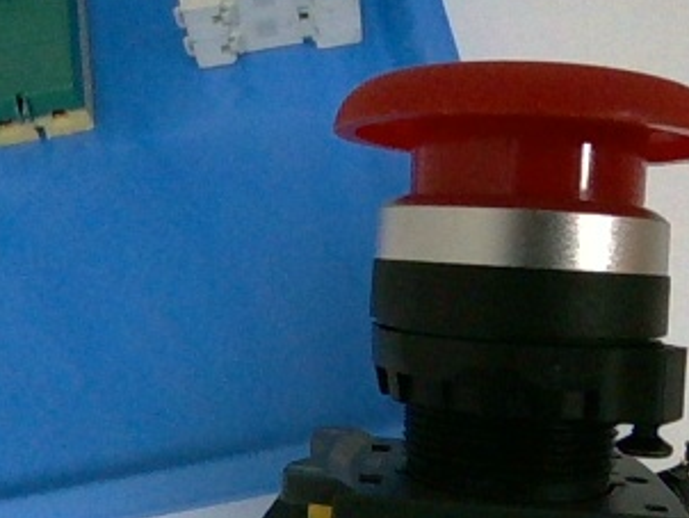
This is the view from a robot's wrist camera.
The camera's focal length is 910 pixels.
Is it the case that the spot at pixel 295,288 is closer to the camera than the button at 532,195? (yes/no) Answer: No.
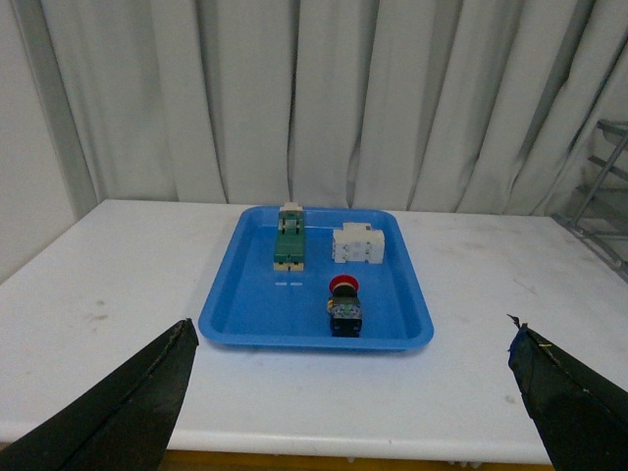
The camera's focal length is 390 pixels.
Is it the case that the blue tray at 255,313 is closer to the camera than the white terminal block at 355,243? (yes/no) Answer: Yes.
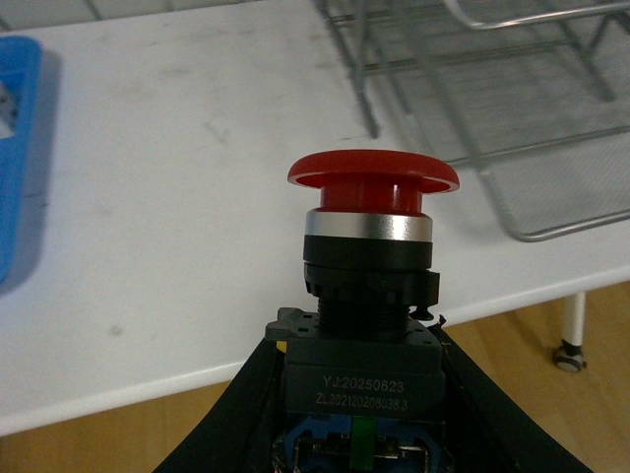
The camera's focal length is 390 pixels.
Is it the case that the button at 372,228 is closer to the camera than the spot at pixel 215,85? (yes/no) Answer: Yes.
